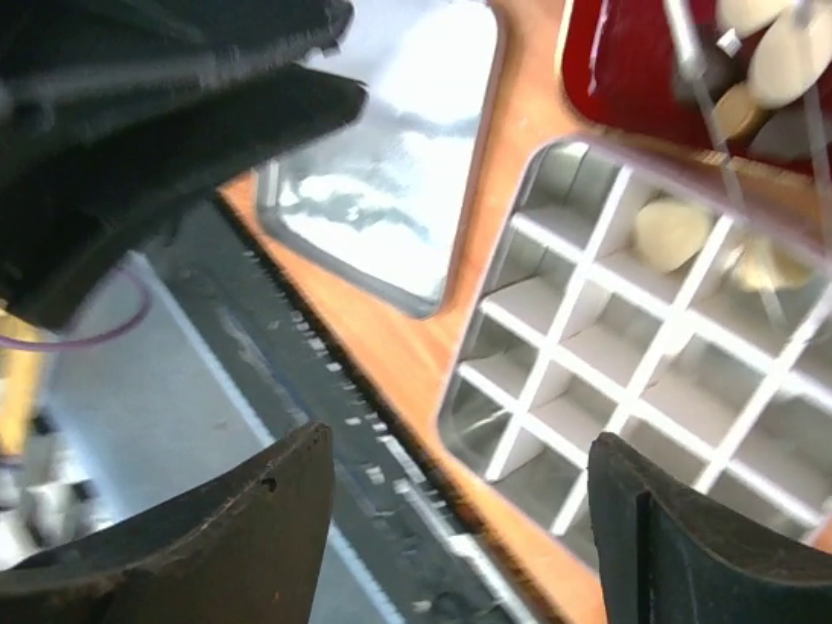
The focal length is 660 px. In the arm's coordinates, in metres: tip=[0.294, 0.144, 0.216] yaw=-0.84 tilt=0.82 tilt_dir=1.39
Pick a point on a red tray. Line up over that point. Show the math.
Red tray: at (613, 54)
Going straight down, the gripper lands at: (676, 324)
Error right in the picture ≈ -0.052 m
Error up in the picture ≈ 0.116 m
Picture right, in the arm's axes = (cos(yaw), sin(yaw)) = (cos(-0.84), sin(-0.84)) = (0.667, -0.745)
Picture up, in the arm's axes = (-sin(yaw), cos(yaw)) = (0.745, 0.667)
Move = error right · picture right + error up · picture up = -0.052 · (0.667, -0.745) + 0.116 · (0.745, 0.667) = (0.052, 0.116) m
Goal = tip + move = (0.294, 0.144) + (0.052, 0.116) = (0.346, 0.260) m
Distance to move = √(0.052² + 0.116²) = 0.127 m
Lined up already (within 0.02 m)? 0.127 ≥ 0.02, so no
